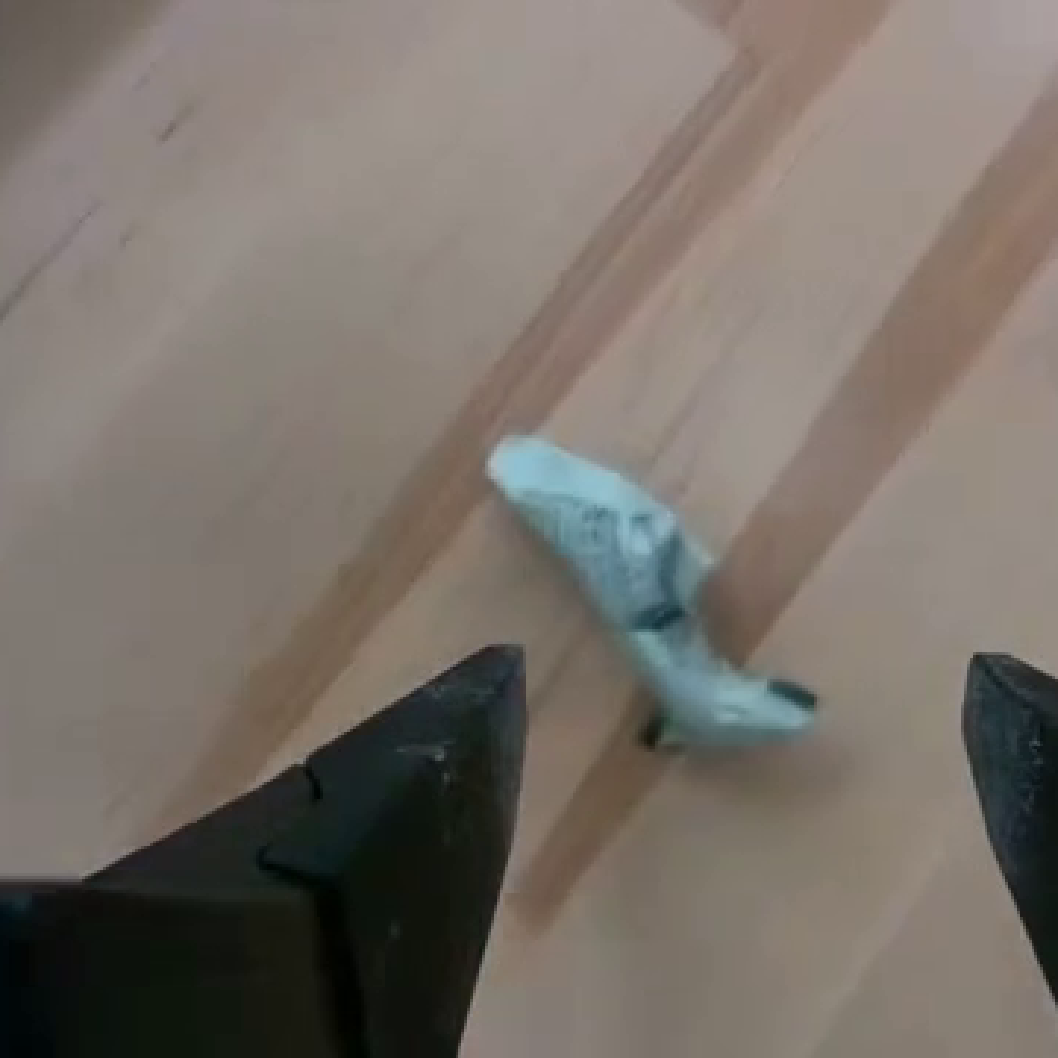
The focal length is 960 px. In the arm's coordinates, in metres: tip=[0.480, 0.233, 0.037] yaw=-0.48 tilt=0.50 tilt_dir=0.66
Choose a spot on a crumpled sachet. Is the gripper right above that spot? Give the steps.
Crumpled sachet: at (630, 589)
Where the gripper would land: (710, 691)
Error right in the image ≈ -0.012 m
Error up in the image ≈ 0.014 m
Image right, in the arm's axes = (cos(yaw), sin(yaw)) = (cos(-0.48), sin(-0.48)) = (0.887, -0.462)
Image up, in the arm's axes = (-sin(yaw), cos(yaw)) = (0.462, 0.887)
Move = error right × image right + error up × image up = -0.012 × (0.887, -0.462) + 0.014 × (0.462, 0.887) = (-0.004, 0.018) m
New position = tip + move = (0.480, 0.233) + (-0.004, 0.018) = (0.476, 0.251) m
Length of the move = √((-0.004)² + 0.018²) = 0.018 m
Lined up (within 0.02 m)? 0.018 < 0.02, so yes
